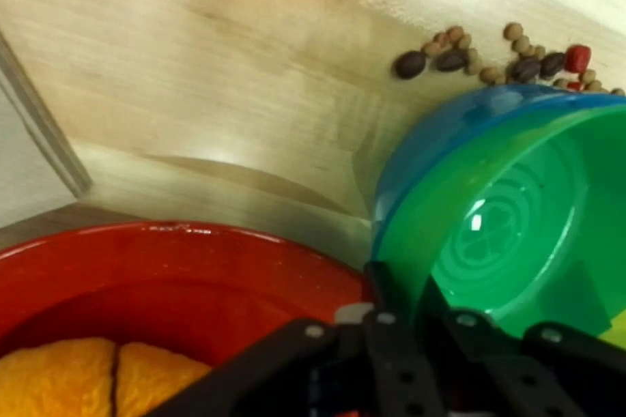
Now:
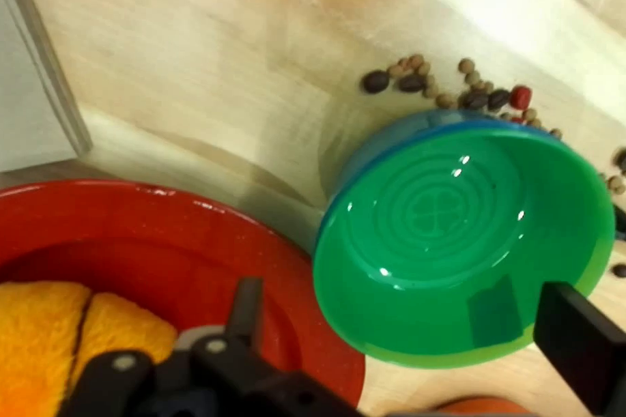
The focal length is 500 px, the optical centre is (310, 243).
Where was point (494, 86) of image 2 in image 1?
[546, 50]
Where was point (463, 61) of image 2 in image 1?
[508, 27]
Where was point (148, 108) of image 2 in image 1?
[150, 132]
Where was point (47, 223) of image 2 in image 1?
[55, 280]
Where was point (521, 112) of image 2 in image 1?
[578, 75]
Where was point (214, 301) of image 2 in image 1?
[250, 330]
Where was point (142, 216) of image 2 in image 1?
[161, 257]
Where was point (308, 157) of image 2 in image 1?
[338, 162]
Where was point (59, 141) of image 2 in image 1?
[53, 186]
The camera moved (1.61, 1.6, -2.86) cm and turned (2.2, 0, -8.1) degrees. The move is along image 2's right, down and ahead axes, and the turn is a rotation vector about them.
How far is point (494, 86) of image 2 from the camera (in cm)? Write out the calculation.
Same point in image 1: (546, 50)
Lens distortion: small
Without the rotation = (546, 50) rotated by (-2.2, 0, 8.1) degrees = (566, 106)
Parallax in x = 566 - 494 = 72 px
Pixels from centre = 566 - 310 = 256 px
Depth = (focal length * move right - pixels from centre * move ahead) / parallax = (500 * 1.61 - 256 * (-2.86)) / 72 = (805 - (-732.16)) / 72 = 1537.16 / 72 = 21.3 cm
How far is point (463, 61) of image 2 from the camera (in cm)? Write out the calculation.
Same point in image 1: (508, 27)
Lens distortion: small
Without the rotation = (508, 27) rotated by (-2.2, 0, 8.1) degrees = (532, 79)
Parallax in x = 532 - 463 = 69 px
Pixels from centre = 532 - 310 = 222 px
Depth = (focal length * move right - pixels from centre * move ahead) / parallax = (500 * 1.61 - 222 * (-2.86)) / 69 = (805 - (-634.92)) / 69 = 1439.92 / 69 = 20.9 cm
